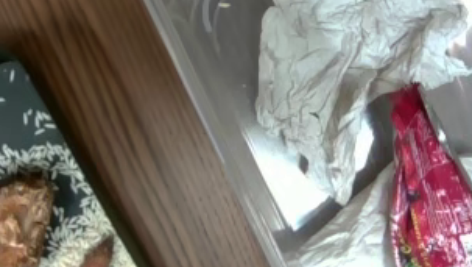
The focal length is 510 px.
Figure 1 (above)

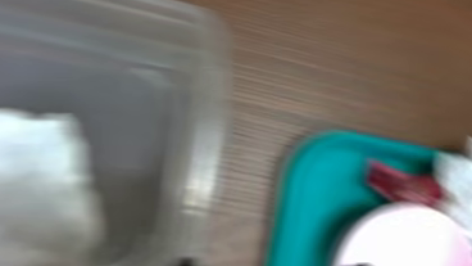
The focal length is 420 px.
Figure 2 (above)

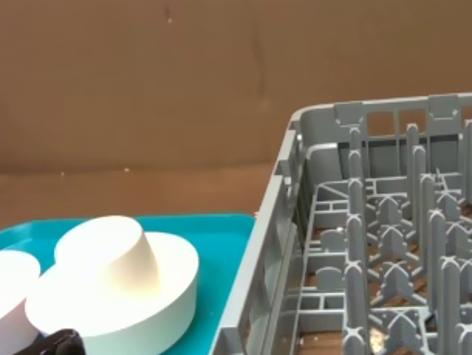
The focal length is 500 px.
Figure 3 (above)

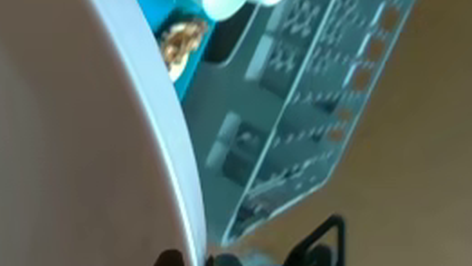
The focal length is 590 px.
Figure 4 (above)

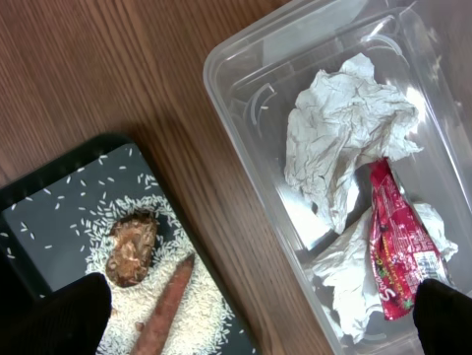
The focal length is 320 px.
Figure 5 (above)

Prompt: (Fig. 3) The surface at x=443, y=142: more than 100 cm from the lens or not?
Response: No.

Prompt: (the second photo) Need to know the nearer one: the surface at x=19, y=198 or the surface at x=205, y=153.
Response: The surface at x=19, y=198.

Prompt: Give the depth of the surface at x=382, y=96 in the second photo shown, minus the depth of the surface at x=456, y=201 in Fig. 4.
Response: -76.8 cm.

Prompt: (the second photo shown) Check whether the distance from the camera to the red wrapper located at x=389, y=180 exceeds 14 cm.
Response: Yes.

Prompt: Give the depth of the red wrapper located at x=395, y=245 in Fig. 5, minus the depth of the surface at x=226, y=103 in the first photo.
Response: -3.9 cm.

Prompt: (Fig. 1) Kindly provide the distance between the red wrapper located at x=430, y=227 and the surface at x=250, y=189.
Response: 10.3 cm.

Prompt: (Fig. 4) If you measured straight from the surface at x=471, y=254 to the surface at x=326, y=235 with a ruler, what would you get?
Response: 56.3 cm.

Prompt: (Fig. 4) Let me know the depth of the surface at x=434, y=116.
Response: 112.1 cm.

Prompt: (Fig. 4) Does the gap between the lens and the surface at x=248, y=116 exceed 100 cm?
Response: No.

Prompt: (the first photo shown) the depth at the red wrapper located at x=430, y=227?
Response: 27.7 cm.

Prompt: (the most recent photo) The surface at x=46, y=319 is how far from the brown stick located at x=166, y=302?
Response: 23.9 cm.

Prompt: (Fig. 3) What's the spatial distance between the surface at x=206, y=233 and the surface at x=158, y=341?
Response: 16.8 cm.

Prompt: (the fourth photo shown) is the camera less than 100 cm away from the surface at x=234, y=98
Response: Yes.

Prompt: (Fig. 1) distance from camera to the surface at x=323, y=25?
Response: 28.1 cm.

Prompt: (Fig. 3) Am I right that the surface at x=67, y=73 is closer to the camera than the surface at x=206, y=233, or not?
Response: No.

